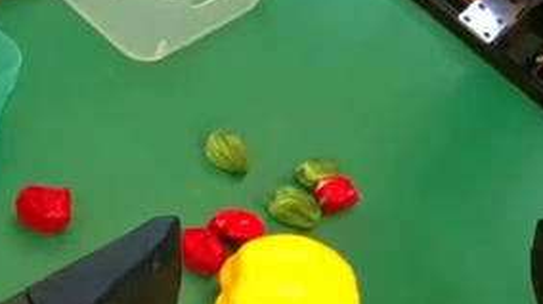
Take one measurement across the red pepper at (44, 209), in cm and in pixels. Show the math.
Actual size ≈ 3.3 cm
Edge pixels: (16, 209), (71, 209)
Size in pixels = 71 - 16 = 55 px
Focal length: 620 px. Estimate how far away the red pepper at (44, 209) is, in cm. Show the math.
Distance from the camera = focal length · actual size / size in pixels = 620 · 3.3 / 55 = 37.2 cm
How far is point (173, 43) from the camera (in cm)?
51.4
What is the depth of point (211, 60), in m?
0.55
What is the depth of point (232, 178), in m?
0.48
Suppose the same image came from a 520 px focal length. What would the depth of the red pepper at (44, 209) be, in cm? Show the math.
Distance from the camera = focal length · actual size / size in pixels = 520 · 3.3 / 55 = 31.2 cm
